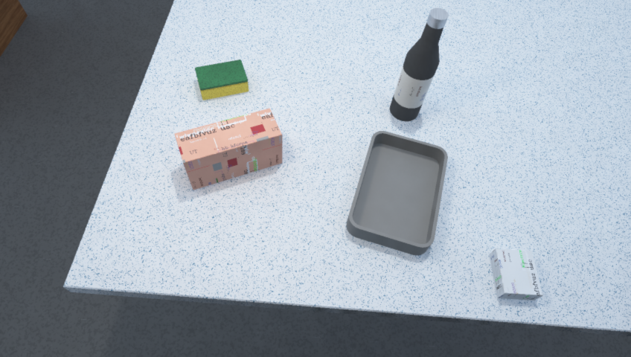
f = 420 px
Is the camera closer to the spot at (182, 152) than to the sponge at (222, 79)? Yes
Say the depth of the spot at (424, 143). In meters, please. 0.774 m
For this image, determine the depth of the box at (230, 148). In meters, please. 0.678 m
So how far is the sponge at (222, 79) from the box at (230, 148), in meters? 0.214 m
From the camera, how far is the bottle at (419, 69), in meters? 0.728 m
